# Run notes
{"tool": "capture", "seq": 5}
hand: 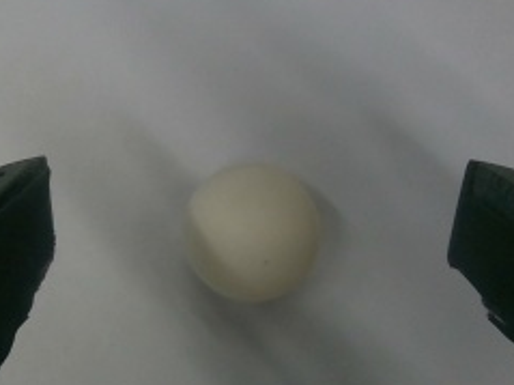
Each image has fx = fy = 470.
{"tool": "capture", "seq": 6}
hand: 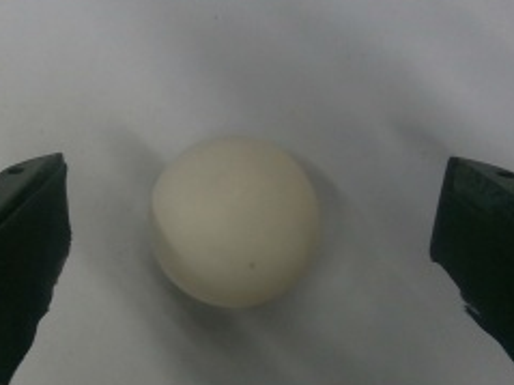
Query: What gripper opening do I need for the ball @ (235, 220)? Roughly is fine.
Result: 37 mm.
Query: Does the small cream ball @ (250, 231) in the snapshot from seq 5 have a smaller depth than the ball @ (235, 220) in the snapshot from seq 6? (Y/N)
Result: N.
